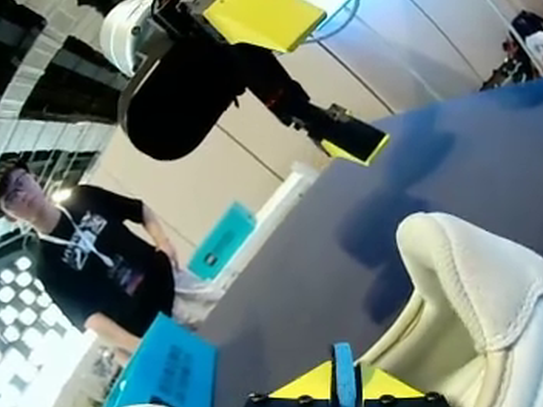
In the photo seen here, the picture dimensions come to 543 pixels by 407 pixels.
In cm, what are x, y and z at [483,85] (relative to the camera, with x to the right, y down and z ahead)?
(155.6, -97.2, 200.9)

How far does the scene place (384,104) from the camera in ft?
6.710

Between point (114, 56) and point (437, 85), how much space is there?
7.522 feet

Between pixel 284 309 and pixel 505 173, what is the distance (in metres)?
0.351

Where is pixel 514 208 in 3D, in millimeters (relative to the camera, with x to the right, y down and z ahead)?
(185, 0, 201)

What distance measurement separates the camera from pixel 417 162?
420 millimetres

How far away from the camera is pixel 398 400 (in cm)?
7.4

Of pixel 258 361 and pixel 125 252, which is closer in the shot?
pixel 258 361

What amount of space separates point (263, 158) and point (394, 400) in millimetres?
2125

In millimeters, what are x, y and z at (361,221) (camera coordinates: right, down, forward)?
(125, 24, 443)

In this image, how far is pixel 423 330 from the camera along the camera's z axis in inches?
4.12

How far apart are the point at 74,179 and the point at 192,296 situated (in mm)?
6356

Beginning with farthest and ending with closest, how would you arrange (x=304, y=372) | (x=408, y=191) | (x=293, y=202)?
(x=293, y=202), (x=408, y=191), (x=304, y=372)

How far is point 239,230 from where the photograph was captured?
1.692m

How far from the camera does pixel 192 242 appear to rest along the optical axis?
2334mm

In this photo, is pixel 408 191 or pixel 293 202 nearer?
pixel 408 191

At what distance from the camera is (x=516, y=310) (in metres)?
0.061

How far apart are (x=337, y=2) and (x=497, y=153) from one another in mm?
1678

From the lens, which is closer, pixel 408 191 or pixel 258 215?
pixel 408 191

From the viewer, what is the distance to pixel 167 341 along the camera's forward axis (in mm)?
529

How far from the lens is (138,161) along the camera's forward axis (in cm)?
218.9

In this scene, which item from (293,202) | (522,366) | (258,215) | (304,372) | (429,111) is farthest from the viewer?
(258,215)

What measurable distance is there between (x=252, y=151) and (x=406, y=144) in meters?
1.700
